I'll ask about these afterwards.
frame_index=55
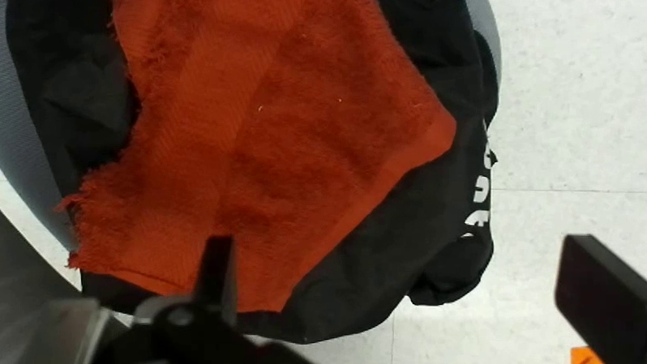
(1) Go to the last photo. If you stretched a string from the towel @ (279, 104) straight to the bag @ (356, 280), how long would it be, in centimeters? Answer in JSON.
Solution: {"estimate_cm": 16.8}
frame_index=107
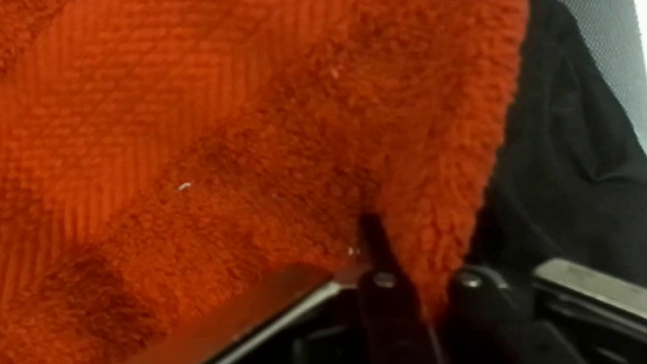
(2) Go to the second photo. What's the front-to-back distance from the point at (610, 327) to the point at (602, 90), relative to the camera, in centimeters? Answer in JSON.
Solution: {"estimate_cm": 15.8}
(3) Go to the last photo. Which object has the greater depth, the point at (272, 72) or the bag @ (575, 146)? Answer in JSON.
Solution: {"estimate": "bag @ (575, 146)"}
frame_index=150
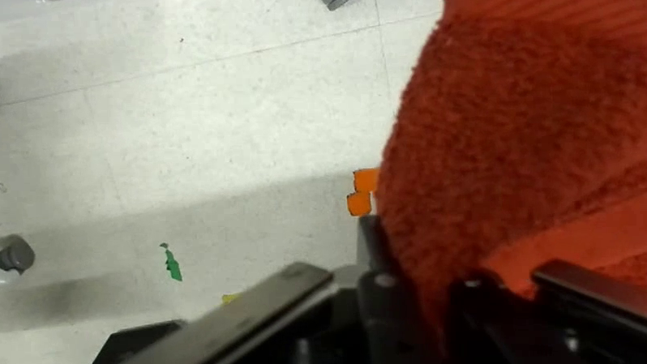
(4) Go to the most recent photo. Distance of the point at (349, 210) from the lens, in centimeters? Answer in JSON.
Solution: {"estimate_cm": 123.4}
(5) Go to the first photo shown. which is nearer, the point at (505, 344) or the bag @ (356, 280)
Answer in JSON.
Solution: {"estimate": "bag @ (356, 280)"}
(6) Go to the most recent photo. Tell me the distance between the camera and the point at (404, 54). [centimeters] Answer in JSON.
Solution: {"estimate_cm": 113.8}
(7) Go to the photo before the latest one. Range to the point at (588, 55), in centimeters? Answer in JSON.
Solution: {"estimate_cm": 28.5}
